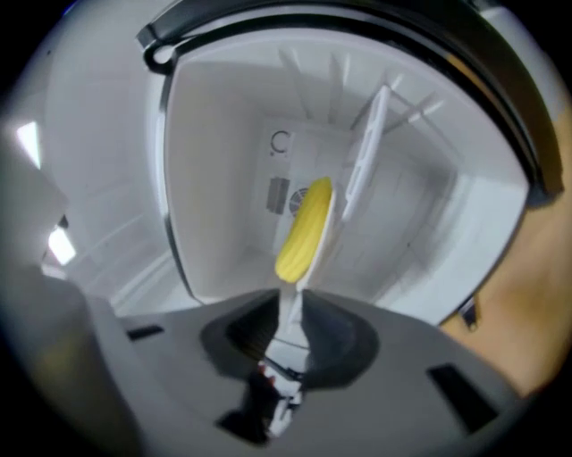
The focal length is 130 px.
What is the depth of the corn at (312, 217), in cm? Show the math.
Physical span ≈ 15.0 cm
Edges: (285, 282), (330, 179)
Span in the image = √((330 - 285)² + (282 - 179)²) = 112 px
Depth = focal length · physical span / span in the image = 130 · 15.0 / 112 = 17.4 cm
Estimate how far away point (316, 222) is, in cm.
15.3
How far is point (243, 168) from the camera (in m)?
0.25
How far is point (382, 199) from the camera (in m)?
0.25
